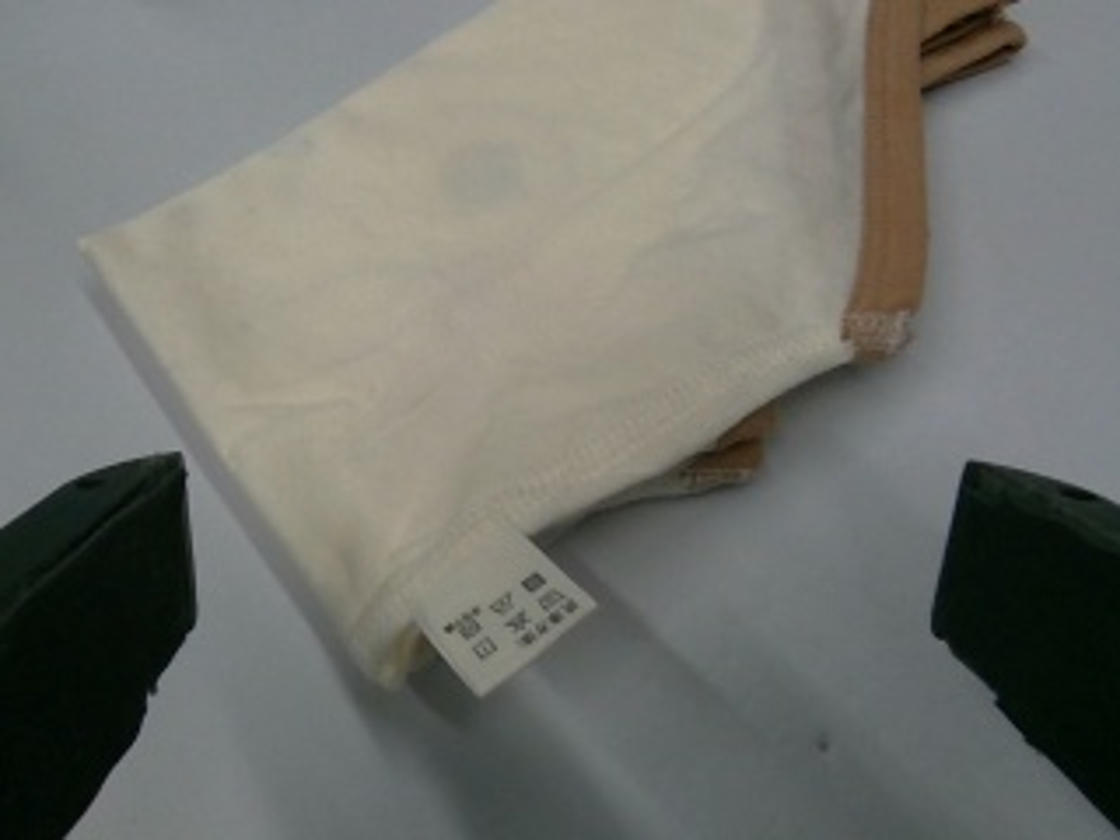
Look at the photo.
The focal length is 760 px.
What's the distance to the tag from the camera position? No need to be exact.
Around 99 mm.
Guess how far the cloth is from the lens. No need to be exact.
Around 157 mm.
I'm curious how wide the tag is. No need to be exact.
Around 19 mm.
